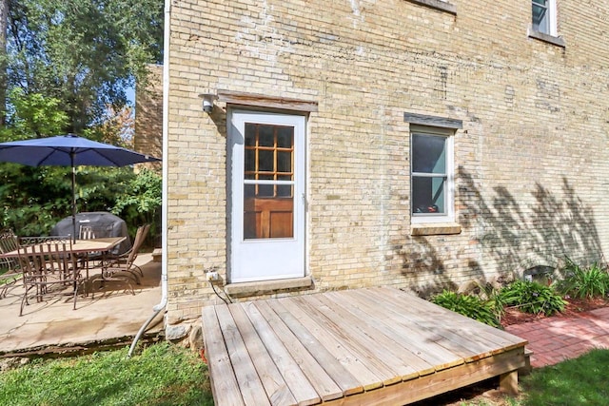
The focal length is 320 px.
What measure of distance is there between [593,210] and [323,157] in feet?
22.0

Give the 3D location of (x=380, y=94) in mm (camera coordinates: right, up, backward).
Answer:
(1160, 1663, -4945)

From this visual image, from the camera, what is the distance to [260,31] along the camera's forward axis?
4.29 meters

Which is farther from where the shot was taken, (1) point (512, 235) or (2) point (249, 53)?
(1) point (512, 235)

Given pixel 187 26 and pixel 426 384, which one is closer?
pixel 426 384

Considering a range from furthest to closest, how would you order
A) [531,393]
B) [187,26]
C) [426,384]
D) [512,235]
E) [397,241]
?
[512,235]
[397,241]
[187,26]
[531,393]
[426,384]

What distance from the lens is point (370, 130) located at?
4863 millimetres

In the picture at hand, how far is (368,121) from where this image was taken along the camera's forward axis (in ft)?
15.9

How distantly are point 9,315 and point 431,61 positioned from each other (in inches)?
280

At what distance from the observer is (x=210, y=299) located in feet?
13.3

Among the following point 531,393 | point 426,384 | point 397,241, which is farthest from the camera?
point 397,241

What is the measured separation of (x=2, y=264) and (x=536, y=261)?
10.7m

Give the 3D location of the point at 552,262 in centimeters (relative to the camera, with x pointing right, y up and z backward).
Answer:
(506, -122, -659)

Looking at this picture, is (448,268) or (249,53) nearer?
(249,53)

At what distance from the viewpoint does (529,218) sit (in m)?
6.27

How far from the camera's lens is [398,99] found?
507cm

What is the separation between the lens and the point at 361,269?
4809mm

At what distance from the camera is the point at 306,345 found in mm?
2969

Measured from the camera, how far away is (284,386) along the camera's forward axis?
2346 mm

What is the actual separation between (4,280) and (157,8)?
38.3 ft

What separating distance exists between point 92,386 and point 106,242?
2978 mm

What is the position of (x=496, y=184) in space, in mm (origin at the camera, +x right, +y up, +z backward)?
(3486, 329, -5863)

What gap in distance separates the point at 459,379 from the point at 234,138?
11.7 feet
